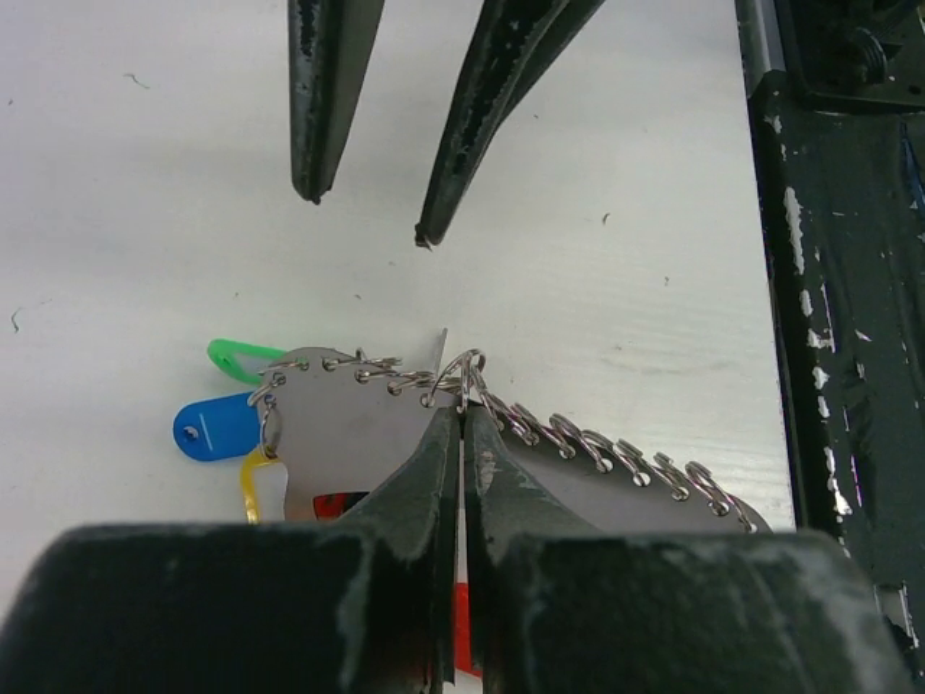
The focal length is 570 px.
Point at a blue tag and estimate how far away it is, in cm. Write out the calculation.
Location: (213, 430)
Edge pixels: (211, 399), (222, 459)
Apparent span = √((222 - 211)² + (459 - 399)²) = 61 px
Physical span ≈ 2.1 cm
Distance = focal length × physical span / apparent span = 570 × 2.1 / 61 = 19.6 cm
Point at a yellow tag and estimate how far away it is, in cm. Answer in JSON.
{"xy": [252, 505], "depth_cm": 19.6}
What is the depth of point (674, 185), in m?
0.262
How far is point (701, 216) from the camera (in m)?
0.255
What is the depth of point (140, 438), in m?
0.205
